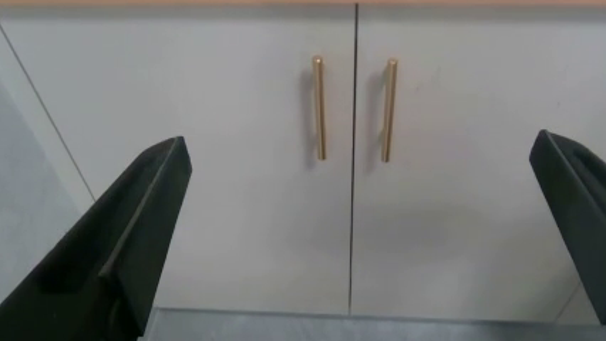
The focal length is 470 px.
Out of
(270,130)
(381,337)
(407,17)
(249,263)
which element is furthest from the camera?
(381,337)

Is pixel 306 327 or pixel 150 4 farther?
pixel 306 327

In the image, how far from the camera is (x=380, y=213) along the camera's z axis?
0.694 m

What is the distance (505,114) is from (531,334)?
26.71 inches

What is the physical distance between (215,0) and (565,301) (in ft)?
2.619

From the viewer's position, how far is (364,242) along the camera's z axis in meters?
0.753

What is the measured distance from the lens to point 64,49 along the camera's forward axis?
53.5 centimetres

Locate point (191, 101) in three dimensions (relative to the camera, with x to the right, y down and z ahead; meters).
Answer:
(-0.136, -0.084, 0.570)

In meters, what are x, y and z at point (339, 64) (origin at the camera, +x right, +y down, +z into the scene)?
(0.040, -0.118, 0.512)

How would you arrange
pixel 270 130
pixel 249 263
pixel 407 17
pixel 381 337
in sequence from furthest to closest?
pixel 381 337
pixel 249 263
pixel 270 130
pixel 407 17

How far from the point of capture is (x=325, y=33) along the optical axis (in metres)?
0.484

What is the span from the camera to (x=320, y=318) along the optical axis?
41.72 inches

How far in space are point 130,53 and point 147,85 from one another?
0.046m

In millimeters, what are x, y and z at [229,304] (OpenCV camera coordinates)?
(-148, 273, 945)

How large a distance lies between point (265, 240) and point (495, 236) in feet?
1.218

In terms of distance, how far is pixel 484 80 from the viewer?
0.508m

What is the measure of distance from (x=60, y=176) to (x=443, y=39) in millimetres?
574

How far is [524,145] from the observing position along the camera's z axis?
56.8 centimetres

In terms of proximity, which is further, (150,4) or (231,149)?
(231,149)

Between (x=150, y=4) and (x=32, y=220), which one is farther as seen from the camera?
(x=32, y=220)

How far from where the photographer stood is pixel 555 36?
1.510 feet

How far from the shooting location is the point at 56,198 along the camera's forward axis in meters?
0.699

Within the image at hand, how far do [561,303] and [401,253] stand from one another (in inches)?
13.50
